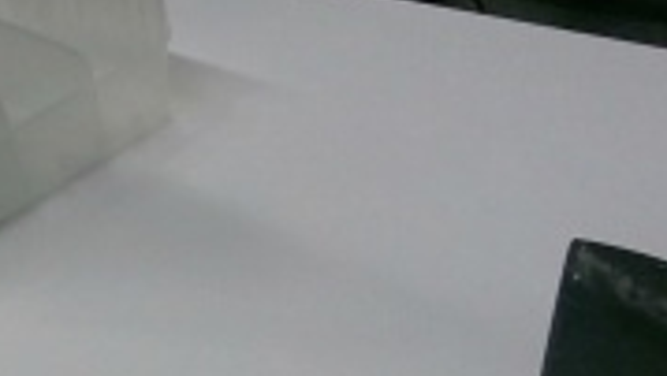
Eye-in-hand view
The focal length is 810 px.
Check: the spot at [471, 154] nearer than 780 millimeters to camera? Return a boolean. True
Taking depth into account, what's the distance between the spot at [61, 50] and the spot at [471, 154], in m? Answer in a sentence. The segment joining the spot at [61, 50] and the spot at [471, 154] has a length of 0.210 meters.
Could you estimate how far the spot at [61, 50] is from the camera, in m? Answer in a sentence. In camera coordinates, the spot at [61, 50] has a depth of 0.398 meters.
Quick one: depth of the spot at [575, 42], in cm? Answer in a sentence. The camera sees the spot at [575, 42] at a depth of 50.9 centimeters.
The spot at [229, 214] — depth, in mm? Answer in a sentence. The camera sees the spot at [229, 214] at a depth of 388 millimeters.
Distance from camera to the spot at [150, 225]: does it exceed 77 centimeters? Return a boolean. False
